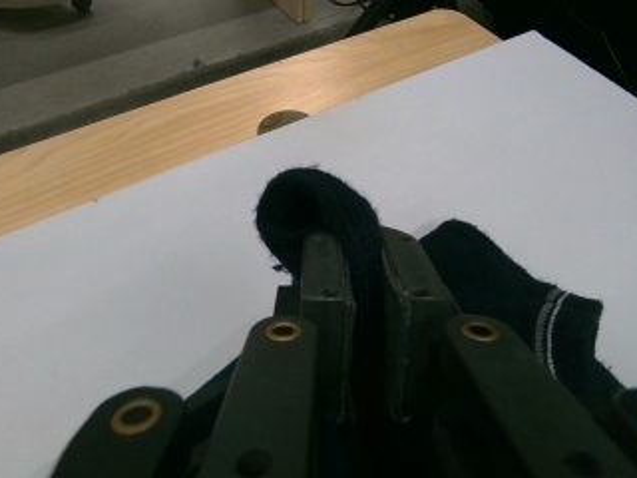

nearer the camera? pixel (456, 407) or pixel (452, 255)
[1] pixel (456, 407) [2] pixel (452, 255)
1

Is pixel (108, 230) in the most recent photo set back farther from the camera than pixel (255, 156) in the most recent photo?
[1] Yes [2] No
2

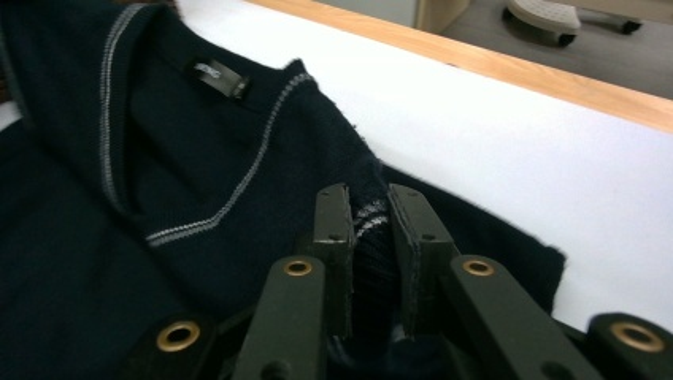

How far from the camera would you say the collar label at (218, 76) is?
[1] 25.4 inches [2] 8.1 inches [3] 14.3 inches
2

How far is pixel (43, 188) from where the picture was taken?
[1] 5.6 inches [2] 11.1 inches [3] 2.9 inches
2

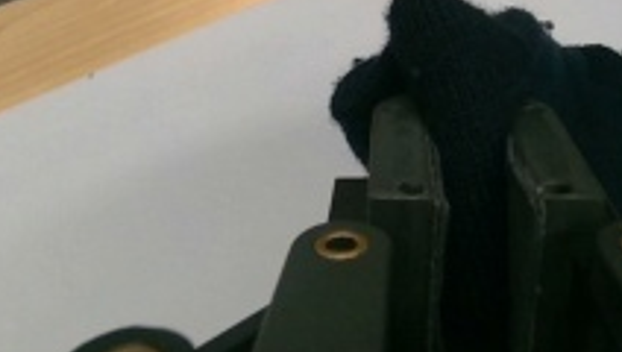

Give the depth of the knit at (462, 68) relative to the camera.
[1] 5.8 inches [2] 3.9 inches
2

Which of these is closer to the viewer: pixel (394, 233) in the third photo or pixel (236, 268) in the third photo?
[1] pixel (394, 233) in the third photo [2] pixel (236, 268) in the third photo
1

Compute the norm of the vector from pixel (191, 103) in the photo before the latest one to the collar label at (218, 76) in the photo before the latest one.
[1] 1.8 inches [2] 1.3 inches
2

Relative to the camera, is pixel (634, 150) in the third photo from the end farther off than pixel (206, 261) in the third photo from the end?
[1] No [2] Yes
2

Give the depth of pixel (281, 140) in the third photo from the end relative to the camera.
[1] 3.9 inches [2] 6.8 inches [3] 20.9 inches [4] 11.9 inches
4

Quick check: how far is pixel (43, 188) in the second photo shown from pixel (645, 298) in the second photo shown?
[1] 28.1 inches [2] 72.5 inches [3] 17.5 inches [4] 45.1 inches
3

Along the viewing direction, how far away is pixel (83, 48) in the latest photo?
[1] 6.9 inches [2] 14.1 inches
2

